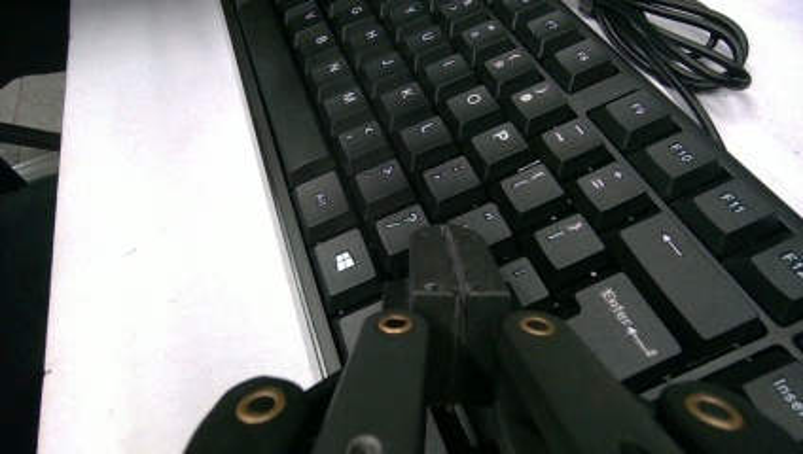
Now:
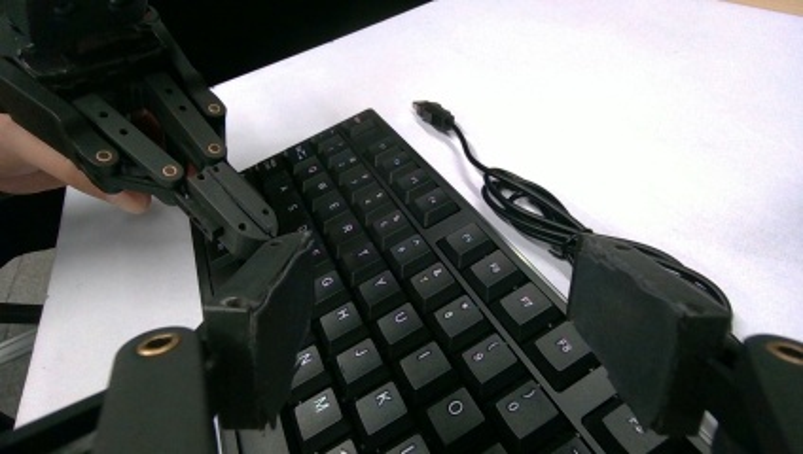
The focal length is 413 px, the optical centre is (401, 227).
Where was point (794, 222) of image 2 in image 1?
out of view
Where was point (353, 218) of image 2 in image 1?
out of view
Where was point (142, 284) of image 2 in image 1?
[166, 29]
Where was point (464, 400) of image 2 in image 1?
[482, 93]
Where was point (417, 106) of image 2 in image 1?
out of view
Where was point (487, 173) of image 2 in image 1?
out of view
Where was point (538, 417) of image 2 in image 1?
[548, 104]
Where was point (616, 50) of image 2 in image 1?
out of view
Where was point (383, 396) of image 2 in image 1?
[407, 92]
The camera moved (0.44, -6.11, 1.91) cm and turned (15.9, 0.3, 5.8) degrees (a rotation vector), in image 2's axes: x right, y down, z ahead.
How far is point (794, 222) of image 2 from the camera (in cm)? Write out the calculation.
In image 1: out of view, so can't triangulate
Depth by eye ≈ 16.9 cm
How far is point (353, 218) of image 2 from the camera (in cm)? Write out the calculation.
In image 1: out of view, so can't triangulate
Depth by eye ≈ 19.6 cm
